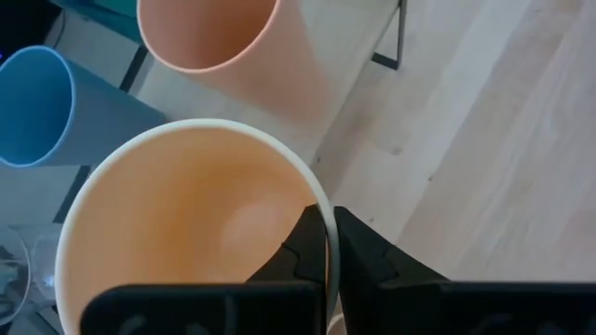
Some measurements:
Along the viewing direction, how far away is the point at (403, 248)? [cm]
The depth of the point at (403, 248) is 35.9 centimeters.
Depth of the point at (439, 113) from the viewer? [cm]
The estimated depth of the point at (439, 113) from the camera is 36.3 centimeters.
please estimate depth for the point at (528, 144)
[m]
Measured from the camera, the point at (528, 144) is 0.334 meters away.
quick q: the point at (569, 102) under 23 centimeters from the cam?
no
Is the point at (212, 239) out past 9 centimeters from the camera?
yes
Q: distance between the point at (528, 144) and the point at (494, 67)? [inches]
As the crow flies, the point at (528, 144) to the point at (494, 67) is 3.8 inches.
